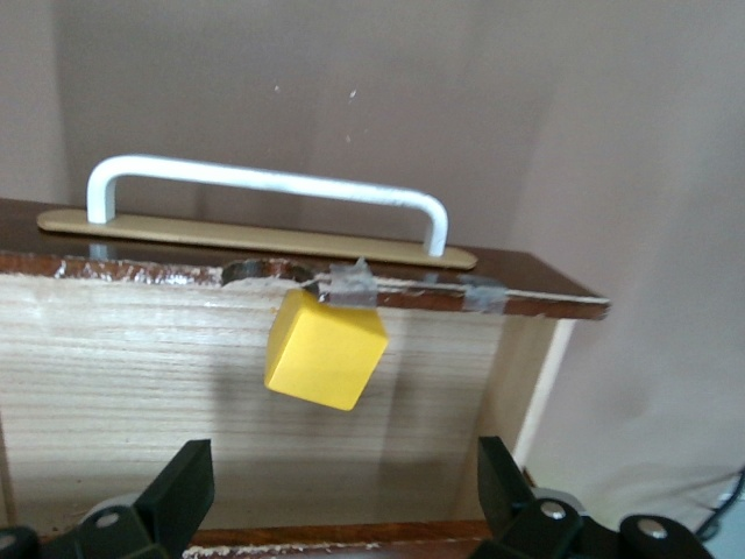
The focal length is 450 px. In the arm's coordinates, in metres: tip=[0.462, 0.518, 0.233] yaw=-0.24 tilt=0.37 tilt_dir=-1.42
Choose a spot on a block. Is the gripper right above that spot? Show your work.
Block: pixel (324, 349)
Spot straight below the gripper: (333, 355)
Gap right in the image ≈ -0.005 m
Gap up in the image ≈ 0.004 m
Image right, in the arm's axes = (cos(yaw), sin(yaw)) = (cos(-0.24), sin(-0.24)) = (0.971, -0.238)
Image up, in the arm's axes = (-sin(yaw), cos(yaw)) = (0.238, 0.971)
Move = gap right * image right + gap up * image up = -0.005 * (0.971, -0.238) + 0.004 * (0.238, 0.971) = (-0.004, 0.005) m
Target = tip + move = (0.462, 0.518) + (-0.004, 0.005) = (0.458, 0.523) m
Length of the move = sqrt((-0.004)^2 + 0.005^2) = 0.006 m
Lined up (within 0.02 m)? 0.006 < 0.02, so yes
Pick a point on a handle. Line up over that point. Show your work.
Handle: pixel (122, 165)
Spot straight below the gripper: (333, 355)
Gap right in the image ≈ -0.082 m
Gap up in the image ≈ 0.088 m
Image right, in the arm's axes = (cos(yaw), sin(yaw)) = (cos(-0.24), sin(-0.24)) = (0.971, -0.238)
Image up, in the arm's axes = (-sin(yaw), cos(yaw)) = (0.238, 0.971)
Move = gap right * image right + gap up * image up = -0.082 * (0.971, -0.238) + 0.088 * (0.238, 0.971) = (-0.059, 0.105) m
Target = tip + move = (0.462, 0.518) + (-0.059, 0.105) = (0.403, 0.623) m
Length of the move = sqrt((-0.059)^2 + 0.105^2) = 0.120 m
Lined up to begin with (within 0.02 m)? 0.120 >= 0.02, so no
